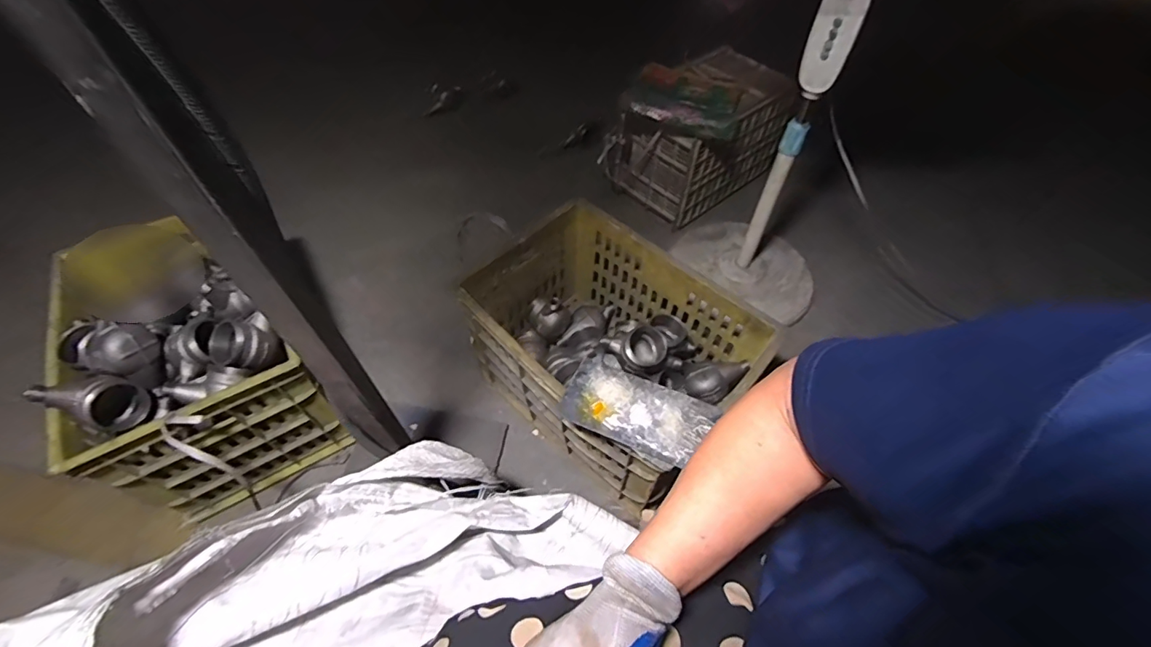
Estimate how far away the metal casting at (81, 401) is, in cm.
76.7
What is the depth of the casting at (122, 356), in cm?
78.9
